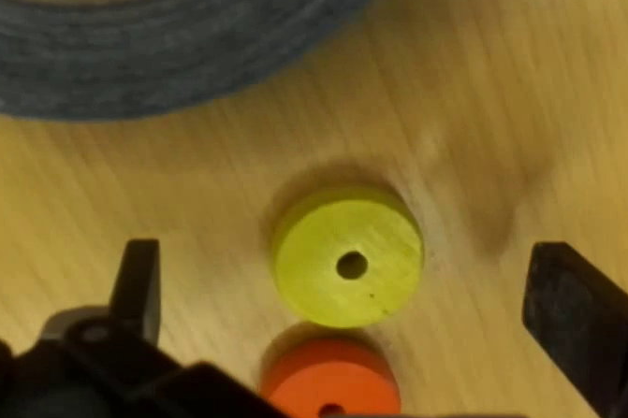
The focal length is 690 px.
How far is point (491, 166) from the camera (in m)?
0.167
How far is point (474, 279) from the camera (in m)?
0.179
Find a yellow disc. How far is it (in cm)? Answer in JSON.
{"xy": [348, 253], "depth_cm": 16.9}
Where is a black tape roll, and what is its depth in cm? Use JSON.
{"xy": [69, 57], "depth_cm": 10.8}
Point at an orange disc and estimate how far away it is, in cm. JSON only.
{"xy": [328, 380], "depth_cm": 17.8}
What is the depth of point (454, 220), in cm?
17.3
